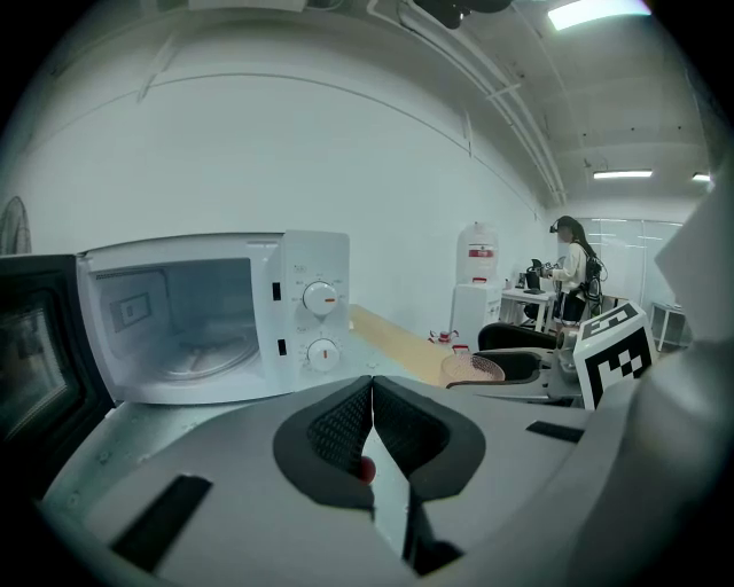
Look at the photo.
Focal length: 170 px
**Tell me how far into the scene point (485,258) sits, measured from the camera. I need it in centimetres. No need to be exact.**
116

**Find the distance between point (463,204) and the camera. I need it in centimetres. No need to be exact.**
130

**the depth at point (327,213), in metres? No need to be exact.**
0.83

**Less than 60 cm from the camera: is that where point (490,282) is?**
no

